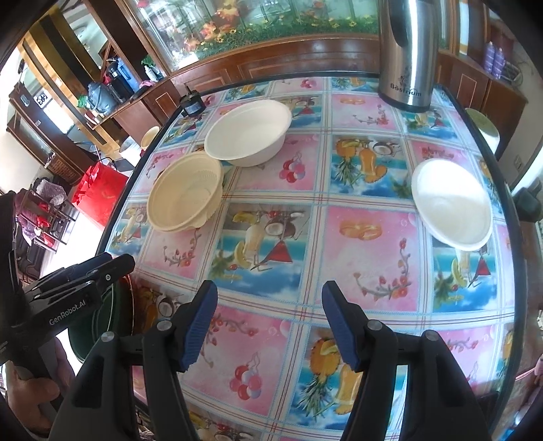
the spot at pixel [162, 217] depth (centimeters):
30.8
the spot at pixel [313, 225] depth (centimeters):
26.1
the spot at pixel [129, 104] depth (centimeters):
104.1
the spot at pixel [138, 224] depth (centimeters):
36.1
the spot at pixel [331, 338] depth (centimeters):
19.8
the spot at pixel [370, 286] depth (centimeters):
21.0
